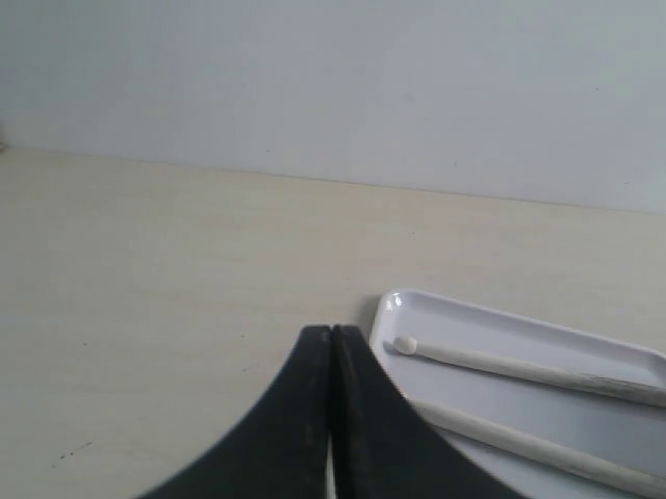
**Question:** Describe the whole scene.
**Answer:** A white, shallow tray sits on a pale tan tabletop at the lower right, holding two long, pale, rod-like objects. A dark, pointed gripper reaches in from the bottom edge, and a plain light wall is behind the table.

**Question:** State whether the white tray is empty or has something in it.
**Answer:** has something in it

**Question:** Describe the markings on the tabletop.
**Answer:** a few small dark marks

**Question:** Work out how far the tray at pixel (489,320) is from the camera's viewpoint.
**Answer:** 46.7cm

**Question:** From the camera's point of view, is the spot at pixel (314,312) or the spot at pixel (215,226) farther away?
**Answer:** the spot at pixel (215,226)

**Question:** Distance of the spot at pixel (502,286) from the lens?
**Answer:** 53.1cm

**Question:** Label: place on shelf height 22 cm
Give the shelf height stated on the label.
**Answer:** The label gives a shelf height of 22 cm.

